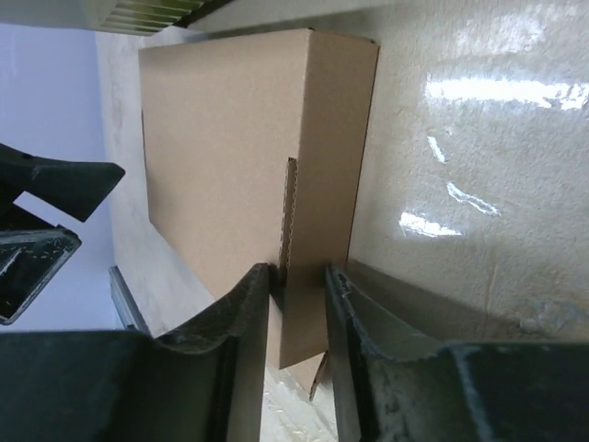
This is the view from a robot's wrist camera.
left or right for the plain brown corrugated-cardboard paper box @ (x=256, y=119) left
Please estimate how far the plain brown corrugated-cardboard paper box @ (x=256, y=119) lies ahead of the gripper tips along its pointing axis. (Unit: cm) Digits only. 3.9
